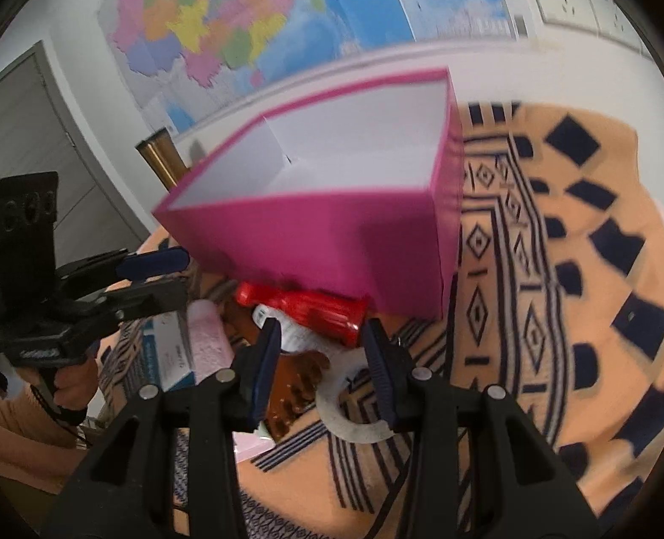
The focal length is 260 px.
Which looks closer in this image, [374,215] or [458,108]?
[374,215]

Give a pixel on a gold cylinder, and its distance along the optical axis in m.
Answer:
(161, 159), 0.443 m

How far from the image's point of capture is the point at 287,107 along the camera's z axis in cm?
32.7

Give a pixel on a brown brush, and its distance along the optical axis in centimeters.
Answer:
(297, 384), 14.8 centimeters

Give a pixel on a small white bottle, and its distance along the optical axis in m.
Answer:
(289, 329), 0.182 m

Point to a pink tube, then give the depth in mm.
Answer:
(208,346), 183 mm

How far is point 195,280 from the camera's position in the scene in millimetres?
302

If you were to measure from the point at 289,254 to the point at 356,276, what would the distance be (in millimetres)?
48

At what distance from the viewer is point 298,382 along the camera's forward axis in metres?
0.149

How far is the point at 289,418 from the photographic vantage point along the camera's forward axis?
0.487 feet

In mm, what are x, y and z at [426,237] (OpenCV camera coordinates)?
(41, -14, 108)

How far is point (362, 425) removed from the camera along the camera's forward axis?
126 millimetres

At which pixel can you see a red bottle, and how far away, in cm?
(306, 310), 16.8 cm

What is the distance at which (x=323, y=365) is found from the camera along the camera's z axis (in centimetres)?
14.7

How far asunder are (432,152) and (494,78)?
139 millimetres

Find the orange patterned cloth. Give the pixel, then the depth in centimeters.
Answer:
(543, 248), 15.7 centimeters

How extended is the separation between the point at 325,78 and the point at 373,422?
41.6cm

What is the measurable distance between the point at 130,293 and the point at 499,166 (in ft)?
1.147

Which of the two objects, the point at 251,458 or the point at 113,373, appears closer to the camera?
the point at 251,458

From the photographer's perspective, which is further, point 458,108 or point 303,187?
point 303,187

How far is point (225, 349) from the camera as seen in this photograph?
17.7 cm

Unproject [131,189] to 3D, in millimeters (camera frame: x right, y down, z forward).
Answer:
(-1090, -431, 1066)

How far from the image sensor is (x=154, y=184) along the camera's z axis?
2.902ft
